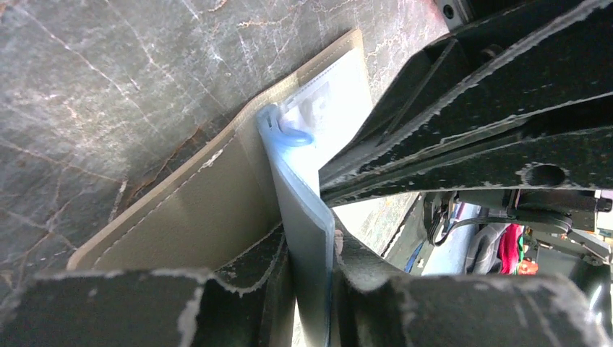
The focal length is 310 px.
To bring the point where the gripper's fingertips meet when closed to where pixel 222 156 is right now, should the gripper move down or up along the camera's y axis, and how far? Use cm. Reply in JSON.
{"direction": "up", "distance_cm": 2.5}

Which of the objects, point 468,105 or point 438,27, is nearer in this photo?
point 468,105

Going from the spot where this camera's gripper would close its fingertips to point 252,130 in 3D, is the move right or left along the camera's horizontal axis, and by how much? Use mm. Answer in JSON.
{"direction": "left", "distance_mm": 21}

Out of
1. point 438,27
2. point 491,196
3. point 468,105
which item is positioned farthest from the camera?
point 491,196

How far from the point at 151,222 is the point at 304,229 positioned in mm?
47

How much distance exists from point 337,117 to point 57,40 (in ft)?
0.396

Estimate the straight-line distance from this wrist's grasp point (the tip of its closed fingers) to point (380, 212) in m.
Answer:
0.110

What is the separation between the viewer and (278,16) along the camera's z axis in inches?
4.76

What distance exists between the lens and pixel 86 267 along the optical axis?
0.082 metres

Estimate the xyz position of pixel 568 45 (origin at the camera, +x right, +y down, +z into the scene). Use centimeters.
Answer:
(5.4, -2.7, 6.6)

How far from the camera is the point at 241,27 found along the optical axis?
108 mm

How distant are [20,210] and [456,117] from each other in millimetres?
110

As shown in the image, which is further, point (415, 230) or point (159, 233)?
point (415, 230)

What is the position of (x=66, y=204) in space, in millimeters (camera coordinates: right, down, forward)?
(-61, 8, 77)

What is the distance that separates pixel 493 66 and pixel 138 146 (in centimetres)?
9.6

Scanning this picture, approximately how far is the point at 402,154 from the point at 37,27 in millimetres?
98

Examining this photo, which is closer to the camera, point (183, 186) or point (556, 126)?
point (556, 126)

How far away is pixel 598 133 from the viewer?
7.1 cm

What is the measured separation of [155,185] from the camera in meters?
0.094

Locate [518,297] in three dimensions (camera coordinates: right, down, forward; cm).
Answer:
(2.1, 1.3, 3.2)

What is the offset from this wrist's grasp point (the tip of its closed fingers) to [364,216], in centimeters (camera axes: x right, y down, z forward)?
(3.9, 1.1, 7.2)

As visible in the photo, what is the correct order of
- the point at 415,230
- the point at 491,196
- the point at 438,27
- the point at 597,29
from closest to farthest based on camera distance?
1. the point at 597,29
2. the point at 438,27
3. the point at 415,230
4. the point at 491,196

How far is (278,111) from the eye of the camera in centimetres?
12.5

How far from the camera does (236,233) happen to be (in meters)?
0.124

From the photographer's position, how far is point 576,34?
6.4 centimetres

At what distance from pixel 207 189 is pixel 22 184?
0.161 feet

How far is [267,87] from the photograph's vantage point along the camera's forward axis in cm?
12.3
